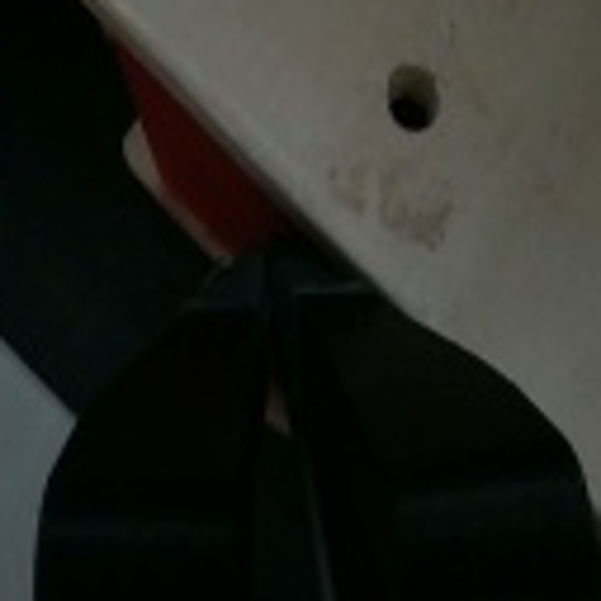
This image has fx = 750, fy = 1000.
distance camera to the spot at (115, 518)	2.9 in
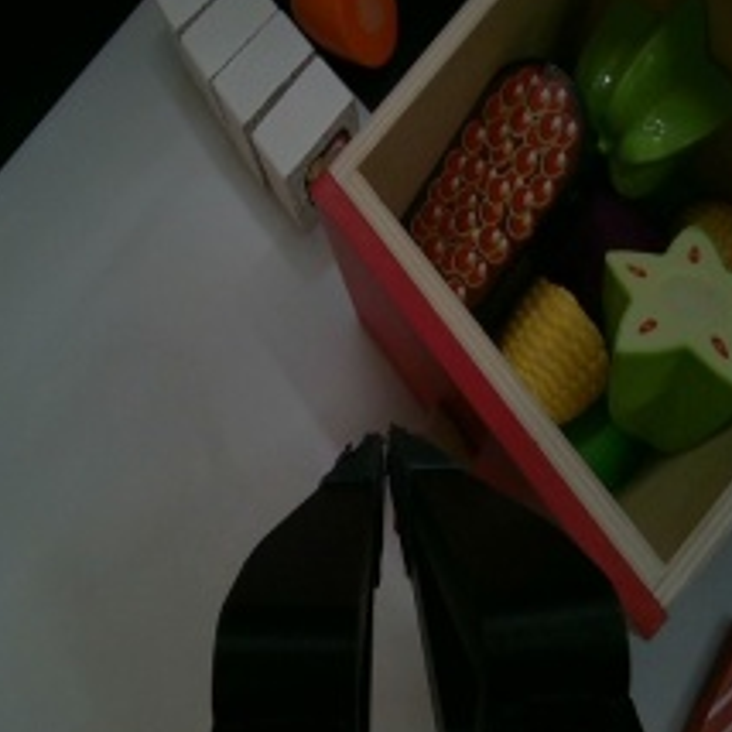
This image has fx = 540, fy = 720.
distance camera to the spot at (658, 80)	6.8 in
